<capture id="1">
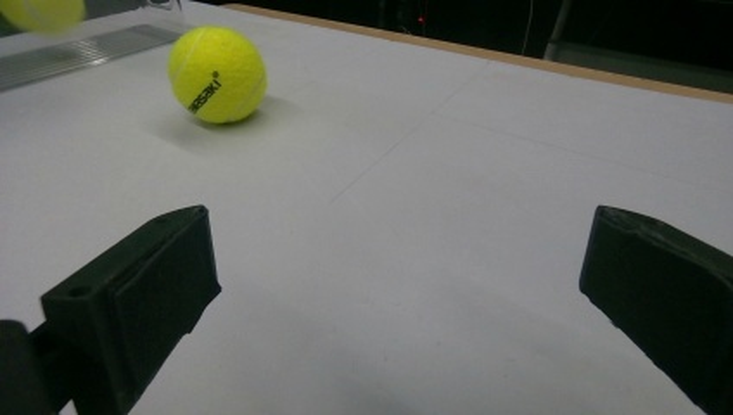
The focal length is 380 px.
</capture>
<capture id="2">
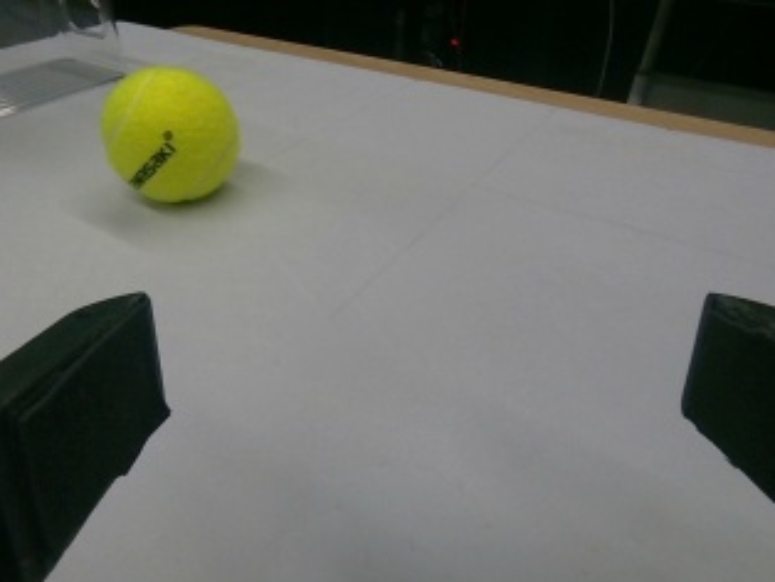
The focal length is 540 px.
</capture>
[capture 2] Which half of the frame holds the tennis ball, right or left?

Left

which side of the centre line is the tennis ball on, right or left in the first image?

Left

